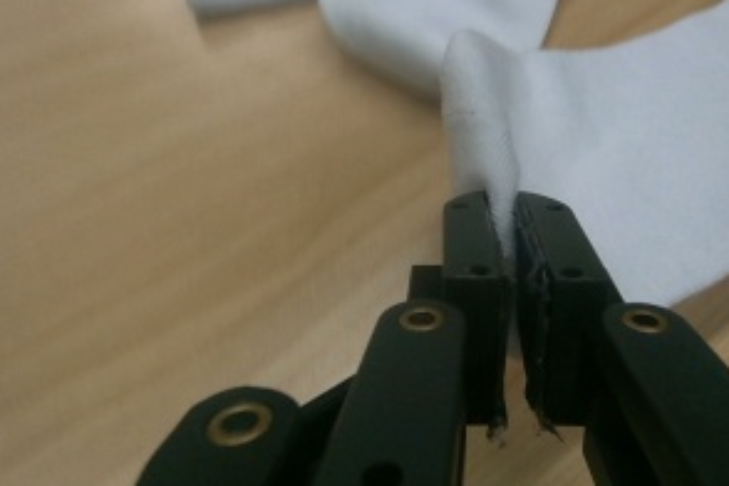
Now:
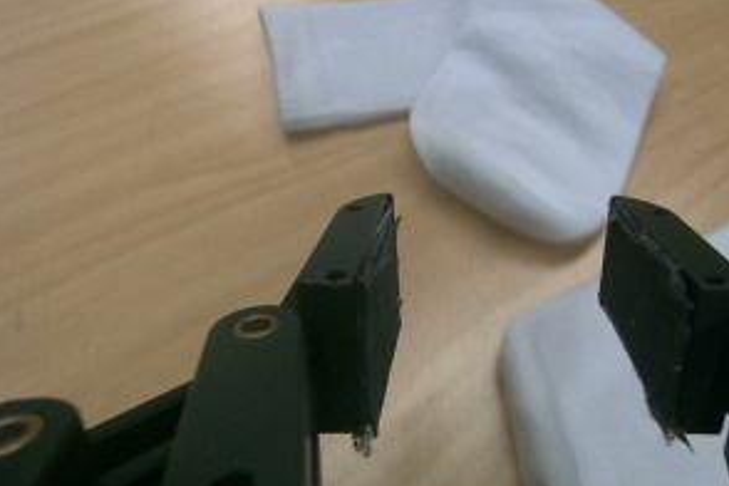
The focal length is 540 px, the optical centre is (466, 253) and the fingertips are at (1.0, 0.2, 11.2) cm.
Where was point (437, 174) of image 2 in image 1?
[349, 41]
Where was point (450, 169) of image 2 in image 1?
[359, 36]
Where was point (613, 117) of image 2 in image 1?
out of view
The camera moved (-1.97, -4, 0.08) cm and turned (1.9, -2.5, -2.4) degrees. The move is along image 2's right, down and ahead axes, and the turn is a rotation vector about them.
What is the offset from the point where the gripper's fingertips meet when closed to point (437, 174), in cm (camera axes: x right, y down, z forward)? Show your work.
Match in image 1: (349, 41)
Lens distortion: small
Without the rotation = (349, 41) rotated by (-1.9, 2.5, 2.4) degrees = (383, 59)
Shift in y = 59 - 174 = -115 px
Pixels from centre = 59 - 253 = -194 px
Depth = (focal length * move down - pixels from centre * move ahead) / shift = (540 * (-4) - (-194) * 0.08) / (-115) = (-2160 - (-15.52)) / (-115) = -2144.48 / (-115) = 18.6 cm
Right of the camera = (x - centre x) * depth / focal length = (437 - 466) * 18.6 / 540 = -1.0 cm
Down from the camera = (y - centre y) * depth / focal length = (174 - 253) * 18.6 / 540 = -2.7 cm
Offset = (right, down, depth) - fingertips = (-1.0, -2.7, 18.6) - (1.0, 0.2, 11.2) = (-2.0, -2.9, 7.4) cm
Is that point where the fingertips would close? no
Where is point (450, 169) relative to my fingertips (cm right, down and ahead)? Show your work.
Match in image 1: (359, 36)
Lens distortion: small
Without the rotation = (359, 36) rotated by (-1.9, 2.5, 2.4) degrees = (393, 54)
Shift in y = 54 - 169 = -115 px
Pixels from centre = 54 - 253 = -199 px
Depth = (focal length * move down - pixels from centre * move ahead) / shift = (540 * (-4) - (-199) * 0.08) / (-115) = (-2160 - (-15.92)) / (-115) = -2144.08 / (-115) = 18.6 cm
Right of the camera = (x - centre x) * depth / focal length = (450 - 466) * 18.6 / 540 = -0.6 cm
Down from the camera = (y - centre y) * depth / focal length = (169 - 253) * 18.6 / 540 = -2.9 cm
Offset = (right, down, depth) - fingertips = (-0.6, -2.9, 18.6) - (1.0, 0.2, 11.2) = (-1.6, -3.1, 7.4) cm
Is that point where the fingertips would close? no
